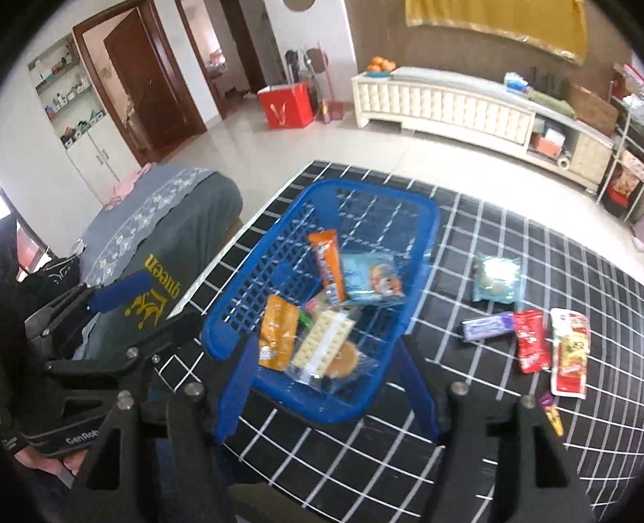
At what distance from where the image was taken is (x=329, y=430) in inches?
10.09

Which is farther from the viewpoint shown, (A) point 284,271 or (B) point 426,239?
(A) point 284,271

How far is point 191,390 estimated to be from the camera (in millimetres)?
68

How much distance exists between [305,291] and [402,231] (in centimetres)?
19.3

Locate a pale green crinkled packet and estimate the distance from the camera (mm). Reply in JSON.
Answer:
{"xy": [498, 278], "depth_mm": 292}

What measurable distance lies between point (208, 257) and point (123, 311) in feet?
1.02

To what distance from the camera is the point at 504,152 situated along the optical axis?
1152 mm

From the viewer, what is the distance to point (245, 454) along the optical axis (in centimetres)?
24.7

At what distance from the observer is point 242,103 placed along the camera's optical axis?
9.397ft

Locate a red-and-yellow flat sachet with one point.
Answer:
(570, 351)

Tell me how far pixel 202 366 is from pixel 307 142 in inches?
63.84

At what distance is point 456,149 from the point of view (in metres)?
1.28

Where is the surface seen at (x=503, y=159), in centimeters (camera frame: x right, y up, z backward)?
(109.1, 63.7, -116.8)

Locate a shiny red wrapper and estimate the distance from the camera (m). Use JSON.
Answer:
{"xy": [531, 341], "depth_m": 0.249}

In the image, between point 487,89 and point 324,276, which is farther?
point 487,89

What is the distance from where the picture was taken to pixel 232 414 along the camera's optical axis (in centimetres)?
7.4

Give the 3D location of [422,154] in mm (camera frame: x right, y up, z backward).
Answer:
(573, 624, -1298)

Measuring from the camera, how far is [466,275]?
34.4 centimetres

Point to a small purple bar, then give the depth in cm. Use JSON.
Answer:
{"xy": [487, 325], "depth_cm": 27.2}

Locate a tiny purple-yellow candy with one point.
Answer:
[552, 412]

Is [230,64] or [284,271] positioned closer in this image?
[284,271]

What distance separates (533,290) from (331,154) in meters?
1.39
